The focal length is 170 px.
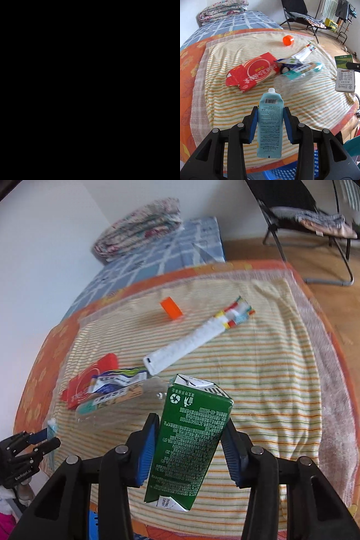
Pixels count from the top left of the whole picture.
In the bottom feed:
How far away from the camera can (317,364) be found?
0.19 metres

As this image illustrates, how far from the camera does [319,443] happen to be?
0.13m

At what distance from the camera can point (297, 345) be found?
218 mm

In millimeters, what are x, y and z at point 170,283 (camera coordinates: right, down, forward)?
(-26, -204, 422)

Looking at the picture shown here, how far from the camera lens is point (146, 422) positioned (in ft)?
0.33

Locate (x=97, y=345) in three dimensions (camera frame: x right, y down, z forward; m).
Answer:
(-0.210, -0.040, 0.398)

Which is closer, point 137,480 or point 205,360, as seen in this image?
point 137,480

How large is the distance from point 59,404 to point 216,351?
1.293 ft

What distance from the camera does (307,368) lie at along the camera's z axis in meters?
0.20

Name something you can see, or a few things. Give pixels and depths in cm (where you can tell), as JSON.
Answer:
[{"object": "long white wrapper", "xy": [192, 343], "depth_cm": 27.3}, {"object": "folding chair", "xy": [287, 195]}, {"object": "green milk carton", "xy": [190, 440], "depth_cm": 9.6}]

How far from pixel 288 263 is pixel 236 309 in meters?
0.31

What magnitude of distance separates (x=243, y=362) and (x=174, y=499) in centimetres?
20.0

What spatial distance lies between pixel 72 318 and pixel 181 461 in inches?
32.02

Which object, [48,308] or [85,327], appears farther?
[48,308]

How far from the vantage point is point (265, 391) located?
0.20 m

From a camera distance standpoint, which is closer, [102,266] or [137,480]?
[137,480]

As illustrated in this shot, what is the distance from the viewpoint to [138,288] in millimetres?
513

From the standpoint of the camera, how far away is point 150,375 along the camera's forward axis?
0.28 metres
